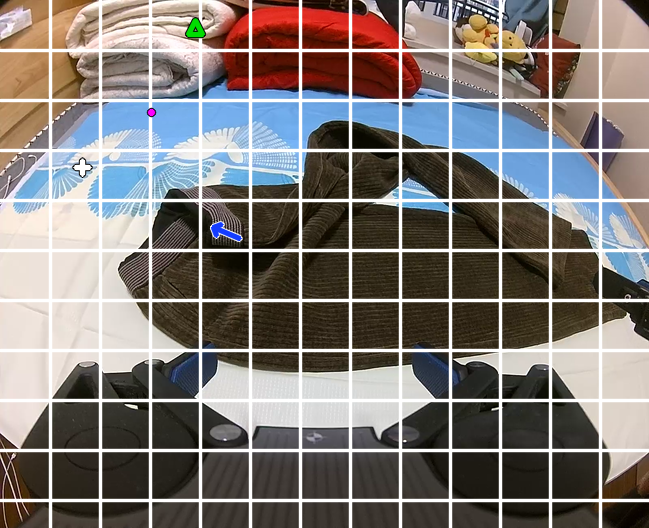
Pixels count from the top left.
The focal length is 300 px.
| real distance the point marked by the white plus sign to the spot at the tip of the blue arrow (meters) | 0.492 |
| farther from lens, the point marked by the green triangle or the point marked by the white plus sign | point marked by the green triangle |
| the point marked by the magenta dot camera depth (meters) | 0.670 |
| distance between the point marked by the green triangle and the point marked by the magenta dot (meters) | 0.294 |
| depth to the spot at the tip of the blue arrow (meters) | 0.325 |
